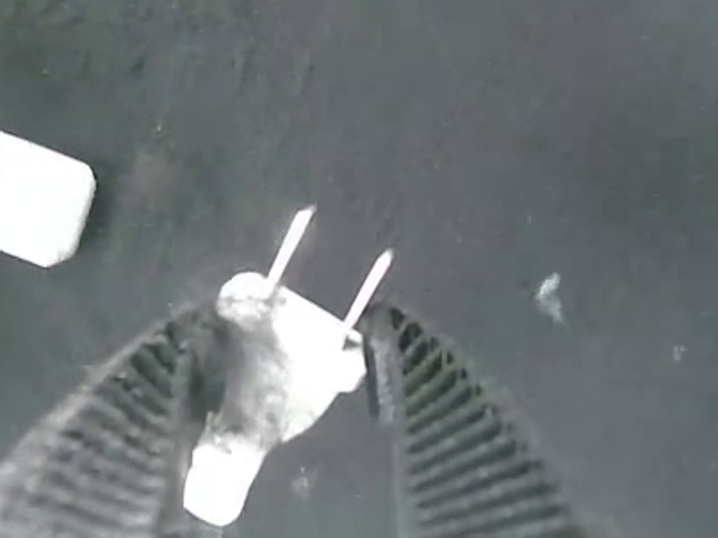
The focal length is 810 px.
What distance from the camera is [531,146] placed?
10.40 inches

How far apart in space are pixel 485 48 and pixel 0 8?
154 mm

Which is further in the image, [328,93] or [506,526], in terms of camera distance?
[328,93]

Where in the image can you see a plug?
(282,371)

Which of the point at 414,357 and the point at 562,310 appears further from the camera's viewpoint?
the point at 562,310

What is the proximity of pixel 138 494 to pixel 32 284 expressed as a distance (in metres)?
0.198

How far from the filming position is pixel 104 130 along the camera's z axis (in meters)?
0.257

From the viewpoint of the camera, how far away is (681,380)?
0.924ft

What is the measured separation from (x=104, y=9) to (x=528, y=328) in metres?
0.173

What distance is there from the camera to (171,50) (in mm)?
252

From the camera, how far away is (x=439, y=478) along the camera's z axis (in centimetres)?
9.1

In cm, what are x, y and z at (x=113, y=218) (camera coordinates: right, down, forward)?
(-8.1, -1.7, 26.3)

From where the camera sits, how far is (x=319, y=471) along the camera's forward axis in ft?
0.927

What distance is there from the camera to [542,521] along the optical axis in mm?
86

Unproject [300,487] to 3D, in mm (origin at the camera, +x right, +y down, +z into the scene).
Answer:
(-20, 74, 283)

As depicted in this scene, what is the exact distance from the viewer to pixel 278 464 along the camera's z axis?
0.282m

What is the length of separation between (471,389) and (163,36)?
0.187 meters

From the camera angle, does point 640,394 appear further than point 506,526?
Yes
